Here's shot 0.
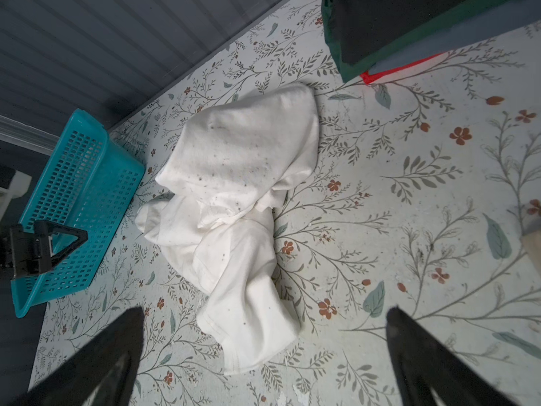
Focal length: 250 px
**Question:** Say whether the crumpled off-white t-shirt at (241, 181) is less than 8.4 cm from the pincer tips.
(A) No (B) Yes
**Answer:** (A)

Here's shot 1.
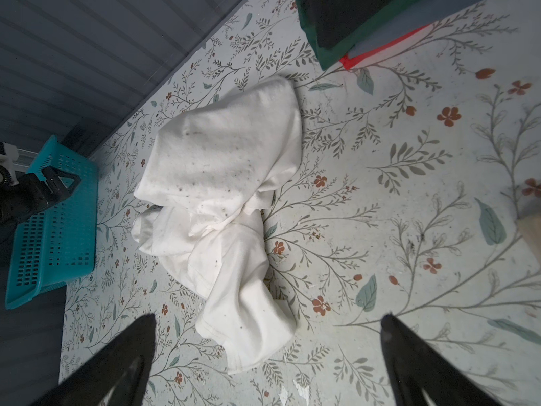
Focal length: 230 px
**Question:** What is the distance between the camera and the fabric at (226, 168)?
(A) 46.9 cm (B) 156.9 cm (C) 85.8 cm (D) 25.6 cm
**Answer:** (D)

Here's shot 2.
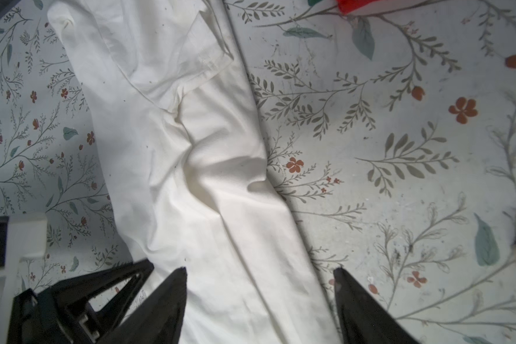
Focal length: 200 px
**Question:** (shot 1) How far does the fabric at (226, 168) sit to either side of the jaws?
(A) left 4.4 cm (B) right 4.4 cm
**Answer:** (A)

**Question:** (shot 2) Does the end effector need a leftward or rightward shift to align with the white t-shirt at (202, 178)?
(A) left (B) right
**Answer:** (A)

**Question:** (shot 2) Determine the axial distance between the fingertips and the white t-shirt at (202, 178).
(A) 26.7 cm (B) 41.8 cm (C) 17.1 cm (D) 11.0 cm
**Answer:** (D)

